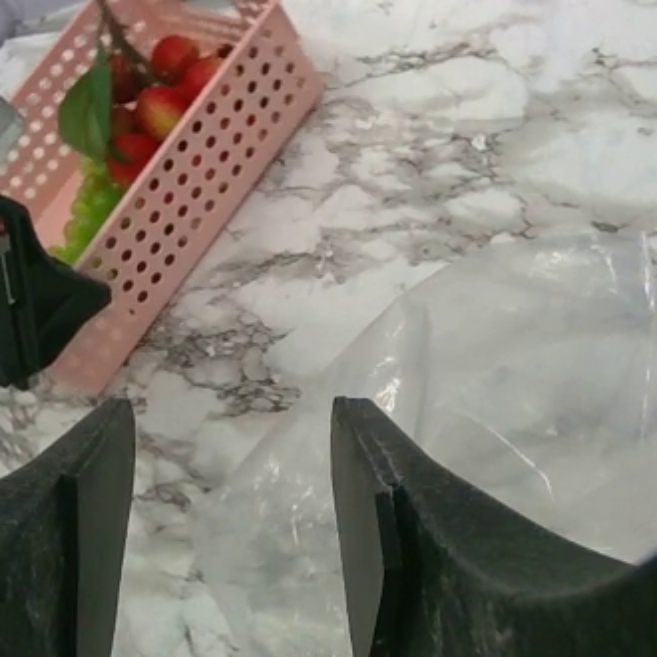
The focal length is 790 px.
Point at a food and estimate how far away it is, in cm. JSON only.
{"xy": [174, 52], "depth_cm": 54.1}
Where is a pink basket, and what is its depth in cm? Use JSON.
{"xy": [267, 86], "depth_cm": 50.2}
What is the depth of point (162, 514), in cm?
45.3
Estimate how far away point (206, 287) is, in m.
0.52
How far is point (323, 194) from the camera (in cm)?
50.8
